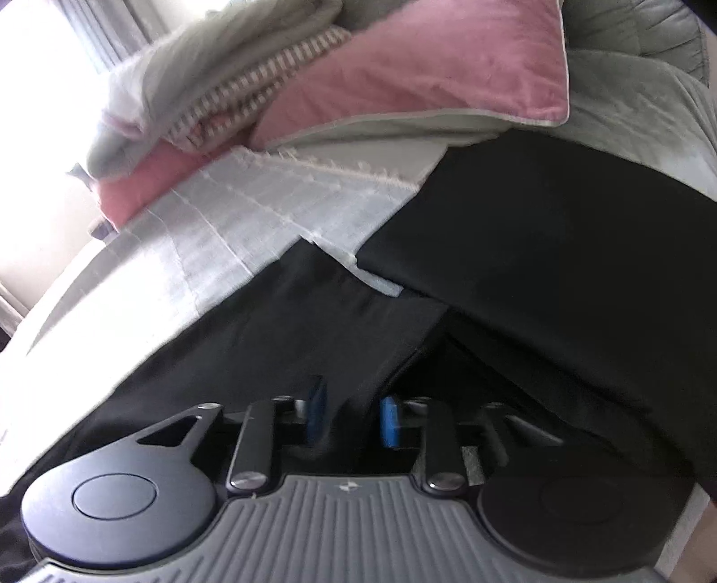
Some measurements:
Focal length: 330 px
Operator: I'm trying to figure out how much farther back the spot at [82, 276] is than the spot at [278, 23]. Any idea? (in millimetres) Number only.
Robot: 88
Operator: I'm trying to figure out how much farther back the spot at [292, 44] is than the pants at pixel [560, 278]. Any idea? (in millimetres) Number only.
Robot: 429
Operator: I'm trying to figure out how much farther back the spot at [72, 197] is than the spot at [157, 102]. Any idea? (in millimetres) Number only.
Robot: 1192
Operator: I'm trying to figure out how much farther back the spot at [197, 73] is than the spot at [372, 174]. Any idea? (in millimetres) Number only.
Robot: 130
